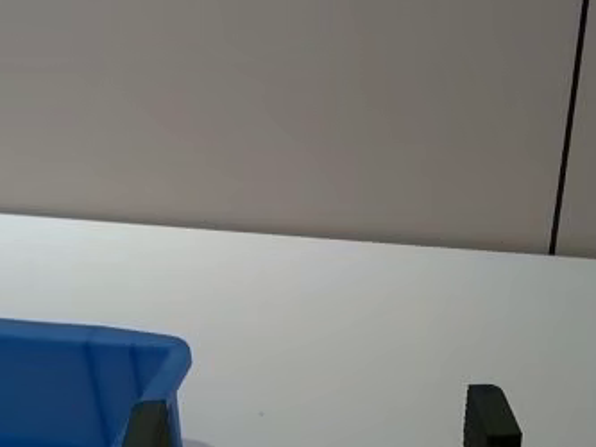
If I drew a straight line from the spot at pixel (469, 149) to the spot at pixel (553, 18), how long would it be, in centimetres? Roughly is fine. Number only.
11
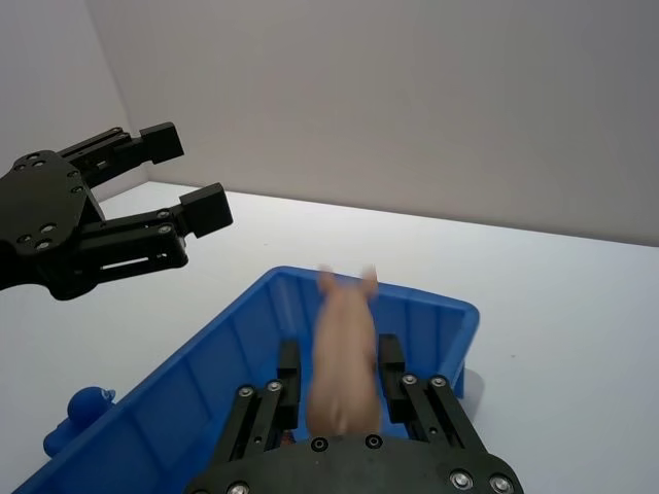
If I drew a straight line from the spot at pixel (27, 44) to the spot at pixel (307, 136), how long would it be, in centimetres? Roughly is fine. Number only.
45
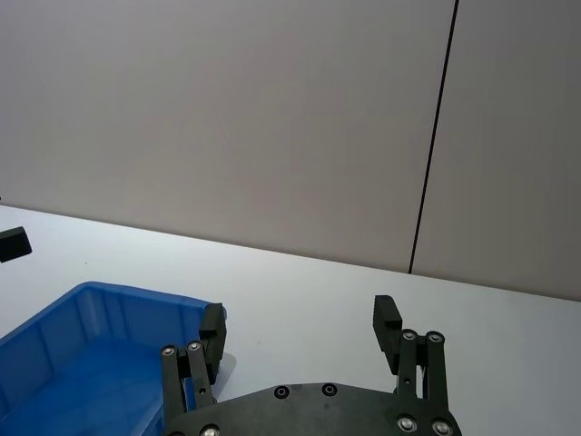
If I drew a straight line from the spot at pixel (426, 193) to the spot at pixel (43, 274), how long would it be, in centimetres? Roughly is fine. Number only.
58
